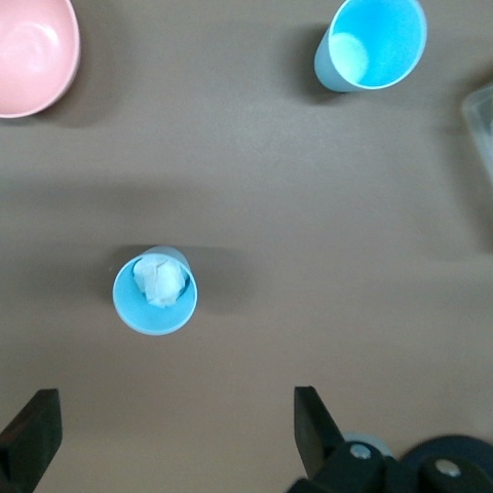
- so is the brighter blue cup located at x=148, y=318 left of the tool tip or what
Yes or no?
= yes
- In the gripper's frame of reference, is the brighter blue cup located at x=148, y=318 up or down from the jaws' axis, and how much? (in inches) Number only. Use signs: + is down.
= 1.4
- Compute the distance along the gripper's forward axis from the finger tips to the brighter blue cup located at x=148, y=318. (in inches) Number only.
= 8.8
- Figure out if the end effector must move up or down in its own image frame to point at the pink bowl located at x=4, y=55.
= up
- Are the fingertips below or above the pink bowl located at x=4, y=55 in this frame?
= below
